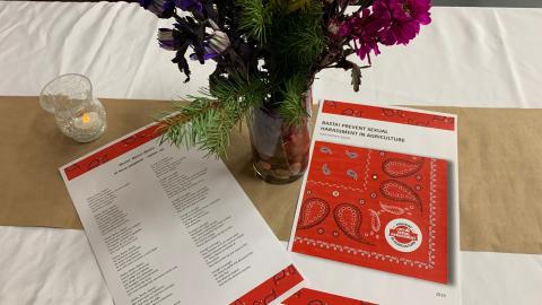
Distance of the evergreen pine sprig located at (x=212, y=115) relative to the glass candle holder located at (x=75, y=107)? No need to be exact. 0.4 metres
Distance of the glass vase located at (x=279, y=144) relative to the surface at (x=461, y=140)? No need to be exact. 0.3 metres
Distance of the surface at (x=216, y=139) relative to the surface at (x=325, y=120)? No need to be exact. 0.3 metres
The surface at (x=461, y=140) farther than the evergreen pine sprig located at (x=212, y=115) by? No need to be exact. 0.2 metres
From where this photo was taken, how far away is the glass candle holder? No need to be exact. 1.3 metres
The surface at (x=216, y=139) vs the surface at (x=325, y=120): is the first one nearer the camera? yes
